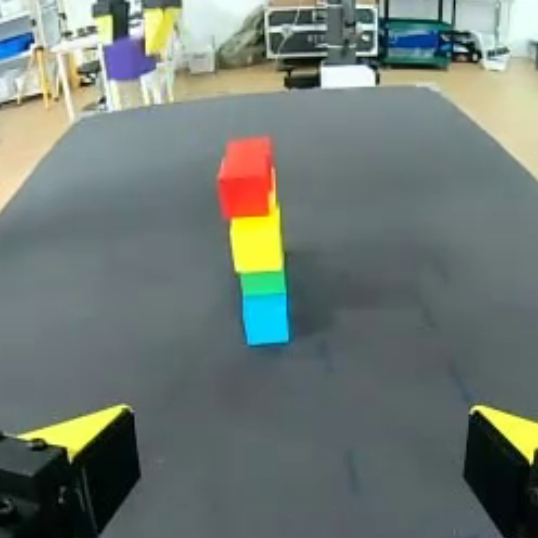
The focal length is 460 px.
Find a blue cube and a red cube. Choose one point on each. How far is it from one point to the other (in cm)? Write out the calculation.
Blue cube: pixel (267, 311), depth ≈ 30.9 cm
Red cube: pixel (248, 165), depth ≈ 28.4 cm
Gap across the image ≈ 9.5 cm
Depth gap = 30.9 − 28.4 = 2.5 cm
Straight-line distance = √(gap across the image² + depth gap²) = √(9.5² + 2.5²) = 9.8 cm
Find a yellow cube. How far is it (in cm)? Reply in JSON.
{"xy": [257, 248], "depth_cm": 28.5}
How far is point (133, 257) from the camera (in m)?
0.407
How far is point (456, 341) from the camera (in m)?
0.319
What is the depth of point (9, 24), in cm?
330.9
